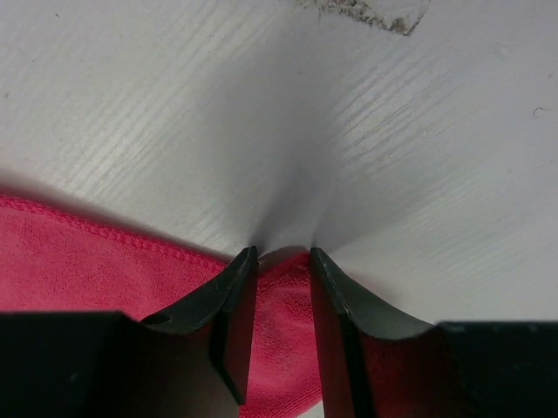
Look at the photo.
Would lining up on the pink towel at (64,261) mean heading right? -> no
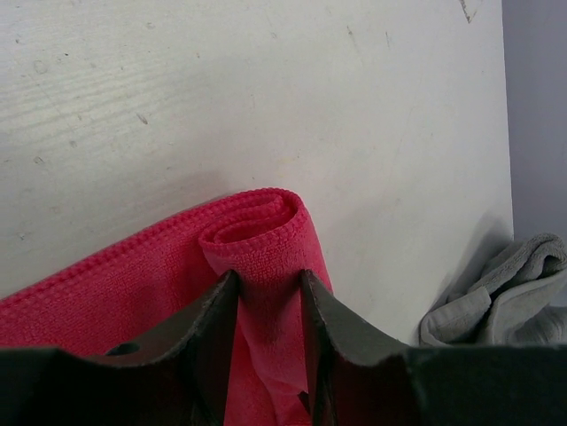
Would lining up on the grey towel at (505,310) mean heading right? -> yes
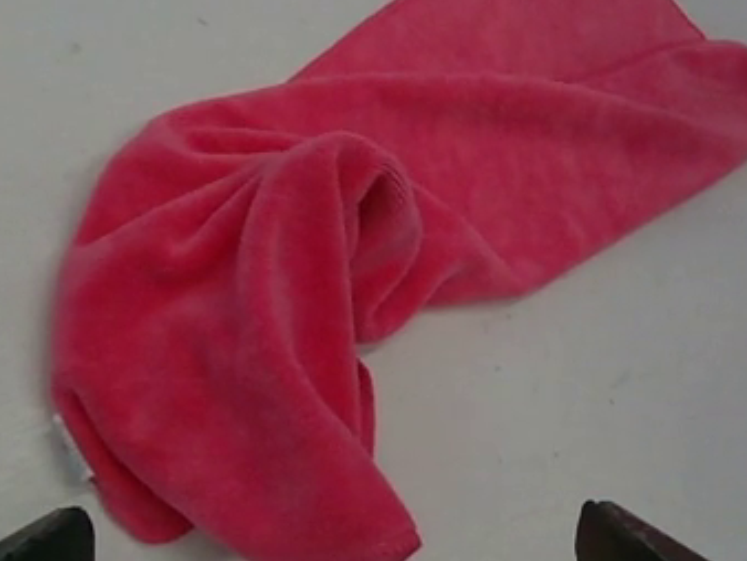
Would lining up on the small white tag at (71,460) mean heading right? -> no
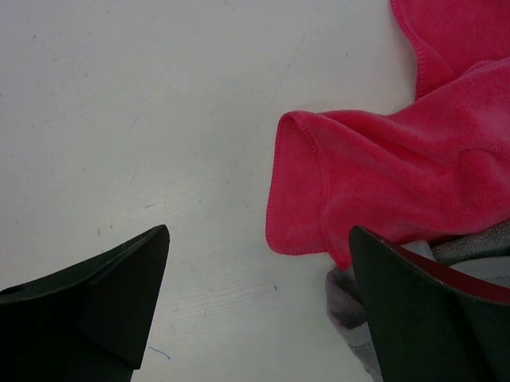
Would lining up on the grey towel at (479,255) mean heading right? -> yes
